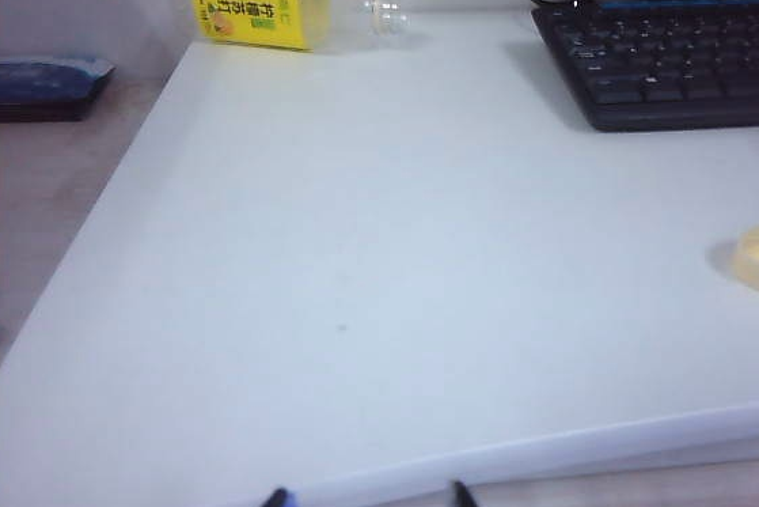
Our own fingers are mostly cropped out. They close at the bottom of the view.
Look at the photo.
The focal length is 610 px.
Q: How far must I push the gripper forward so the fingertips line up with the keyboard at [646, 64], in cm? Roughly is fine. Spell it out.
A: thirty-three centimetres
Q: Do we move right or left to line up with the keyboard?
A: right
